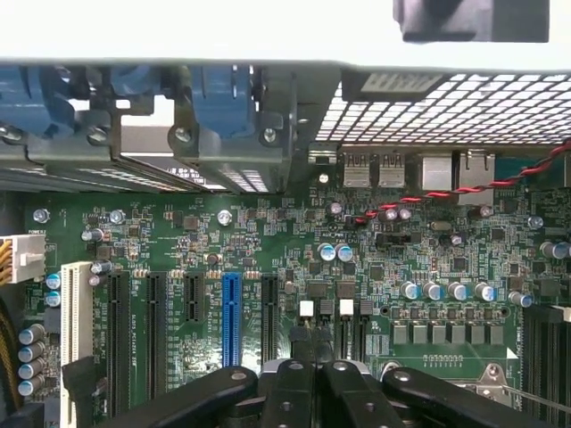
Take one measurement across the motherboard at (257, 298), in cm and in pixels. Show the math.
Actual size ≈ 29.3 cm
Edges: (27, 311), (561, 283)
Apparent size = sqrt((561 - 27)^2 + (311 - 283)^2) = 535 px
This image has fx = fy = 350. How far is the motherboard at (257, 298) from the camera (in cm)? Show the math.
Depth = focal length * actual size / apparent size = 350 * 29.3 / 535 = 19.2 cm
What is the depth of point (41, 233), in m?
0.192
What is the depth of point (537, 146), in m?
0.158
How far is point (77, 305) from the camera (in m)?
0.178
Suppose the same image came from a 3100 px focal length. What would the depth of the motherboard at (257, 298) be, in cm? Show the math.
Depth = focal length * actual size / apparent size = 3100 * 29.3 / 535 = 169.8 cm
